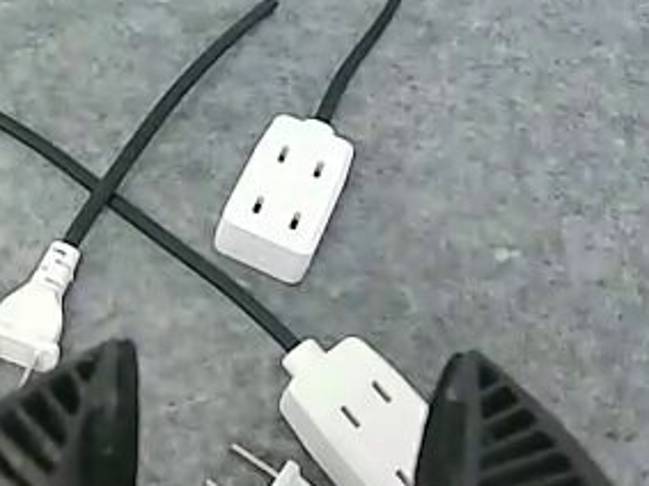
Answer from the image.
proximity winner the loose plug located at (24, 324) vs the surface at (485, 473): the surface at (485, 473)
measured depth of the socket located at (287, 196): 31 cm
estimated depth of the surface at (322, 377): 29 cm
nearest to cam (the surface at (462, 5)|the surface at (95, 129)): the surface at (95, 129)
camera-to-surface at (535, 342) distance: 33 cm
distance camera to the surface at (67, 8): 35 cm
